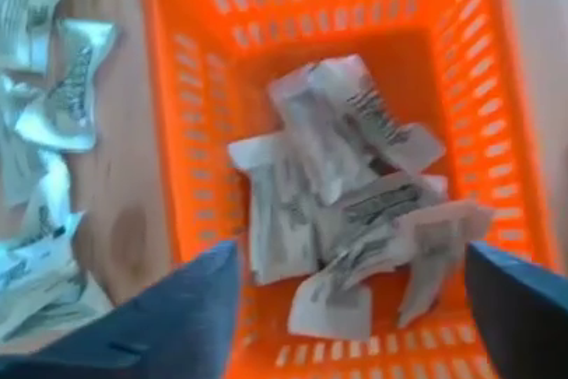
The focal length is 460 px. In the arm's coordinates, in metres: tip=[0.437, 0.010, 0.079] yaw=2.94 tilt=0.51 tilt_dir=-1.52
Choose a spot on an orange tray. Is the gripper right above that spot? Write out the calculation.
Orange tray: pixel (182, 109)
Going straight down, the gripper lands at: (365, 251)
Gap right in the picture ≈ -0.060 m
Gap up in the picture ≈ 0.048 m
Picture right, in the arm's axes = (cos(yaw), sin(yaw)) = (cos(2.94), sin(2.94)) = (-0.980, 0.200)
Picture up, in the arm's axes = (-sin(yaw), cos(yaw)) = (-0.200, -0.980)
Move = gap right · picture right + gap up · picture up = -0.060 · (-0.980, 0.200) + 0.048 · (-0.200, -0.980) = (0.049, -0.059) m
New position = tip + move = (0.437, 0.010) + (0.049, -0.059) = (0.486, -0.049) m
Length of the move = √(0.049² + (-0.059)²) = 0.077 m
Lined up (within 0.02 m)? 0.077 ≥ 0.02, so no
